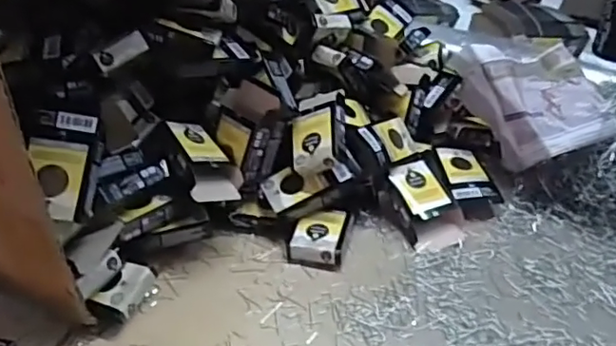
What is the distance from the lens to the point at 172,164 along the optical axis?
1.780ft

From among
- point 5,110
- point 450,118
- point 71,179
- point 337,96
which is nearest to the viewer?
point 5,110

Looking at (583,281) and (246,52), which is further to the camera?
(246,52)

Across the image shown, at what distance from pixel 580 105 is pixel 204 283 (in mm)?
428

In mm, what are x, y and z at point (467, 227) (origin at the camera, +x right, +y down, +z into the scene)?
(169, 58, 602)

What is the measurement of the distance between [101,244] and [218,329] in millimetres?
125

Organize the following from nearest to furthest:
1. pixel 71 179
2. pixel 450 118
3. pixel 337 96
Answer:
pixel 71 179
pixel 337 96
pixel 450 118

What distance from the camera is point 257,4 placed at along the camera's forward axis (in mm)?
630

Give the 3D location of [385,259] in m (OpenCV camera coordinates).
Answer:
(0.078, 0.087, 0.569)

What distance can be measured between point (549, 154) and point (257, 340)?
351 mm

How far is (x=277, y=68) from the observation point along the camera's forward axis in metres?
0.606

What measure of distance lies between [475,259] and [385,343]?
0.457ft

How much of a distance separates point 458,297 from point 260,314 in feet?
0.602

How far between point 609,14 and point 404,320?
0.681m

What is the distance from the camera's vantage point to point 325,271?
1.823ft

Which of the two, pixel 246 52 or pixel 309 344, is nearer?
pixel 309 344

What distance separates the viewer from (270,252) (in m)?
0.579

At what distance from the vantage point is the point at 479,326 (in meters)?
0.500

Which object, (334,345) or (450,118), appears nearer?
(334,345)

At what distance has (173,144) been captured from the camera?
553 millimetres

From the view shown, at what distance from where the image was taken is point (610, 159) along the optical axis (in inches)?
22.91

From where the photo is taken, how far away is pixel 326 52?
661 mm

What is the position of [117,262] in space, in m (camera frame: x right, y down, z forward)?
(-0.171, 0.081, 0.509)
